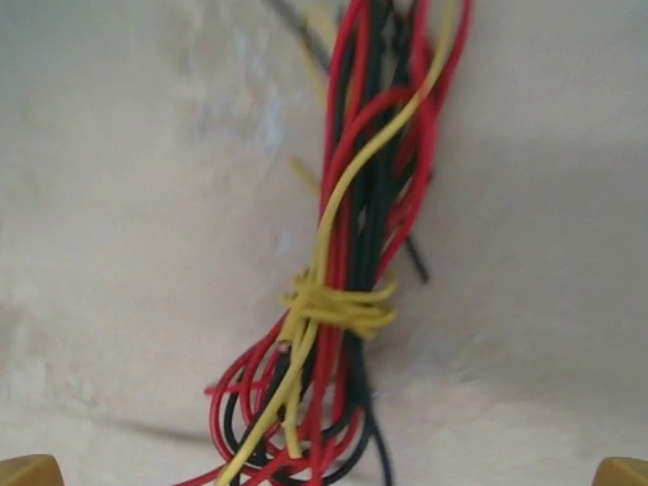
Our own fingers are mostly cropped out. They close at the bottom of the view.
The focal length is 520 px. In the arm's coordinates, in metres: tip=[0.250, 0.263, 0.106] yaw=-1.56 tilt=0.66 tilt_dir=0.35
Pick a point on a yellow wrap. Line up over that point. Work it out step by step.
Yellow wrap: at (341, 307)
Going straight down, the gripper lands at: (394, 427)
Error right in the picture ≈ -0.011 m
Error up in the picture ≈ 0.038 m
Picture right, in the arm's axes = (cos(yaw), sin(yaw)) = (cos(-1.56), sin(-1.56)) = (0.011, -1.000)
Picture up, in the arm's axes = (-sin(yaw), cos(yaw)) = (1.000, 0.011)
Move = error right * picture right + error up * picture up = -0.011 * (0.011, -1.000) + 0.038 * (1.000, 0.011) = (0.038, 0.011) m
Target = tip + move = (0.250, 0.263) + (0.038, 0.011) = (0.288, 0.274) m
Length of the move = sqrt(0.038^2 + 0.011^2) = 0.040 m
Lined up before the move (within 0.02 m)? 0.040 >= 0.02, so no
